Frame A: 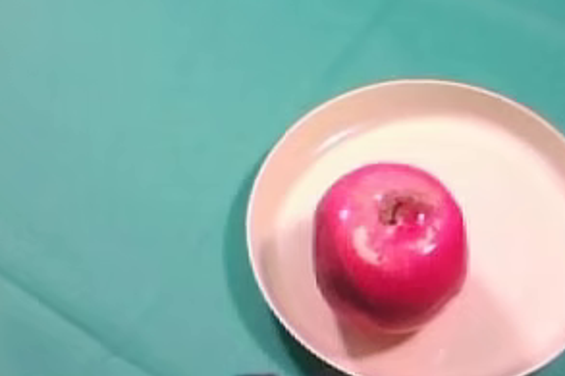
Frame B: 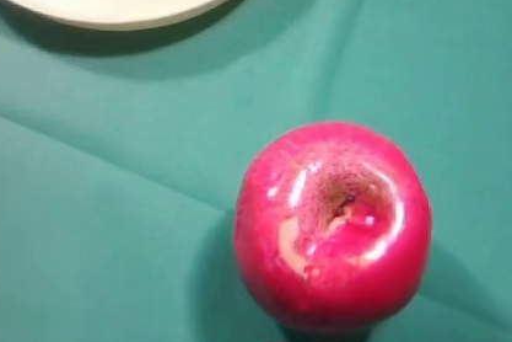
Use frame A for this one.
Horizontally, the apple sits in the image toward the right.
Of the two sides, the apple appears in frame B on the right.
